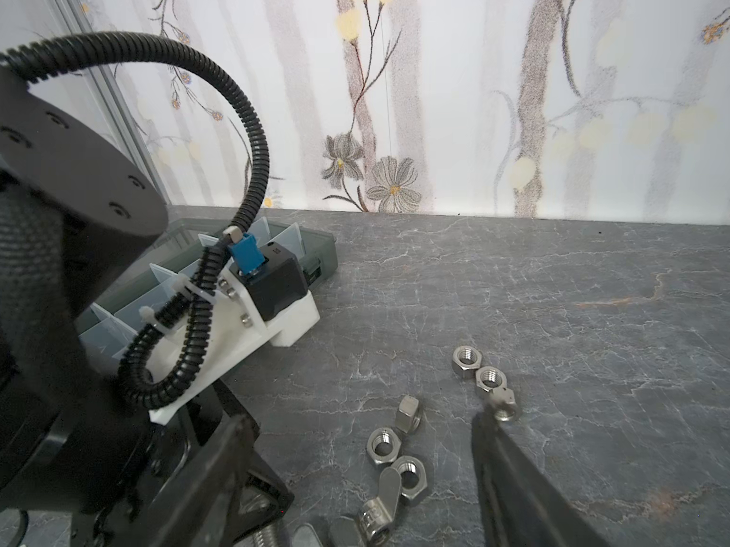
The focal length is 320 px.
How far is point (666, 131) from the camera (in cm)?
40.3
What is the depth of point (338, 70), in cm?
50.7
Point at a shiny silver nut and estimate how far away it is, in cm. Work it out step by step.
Location: (384, 445)
Endpoints: (368, 455), (398, 437)
Apparent span = √((398 − 368)² + (455 − 437)²) = 35 px
Physical span ≈ 2.6 cm
Distance from the camera = focal length × physical span / apparent span = 320 × 2.6 / 35 = 23.8 cm
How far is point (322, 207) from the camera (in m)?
0.645
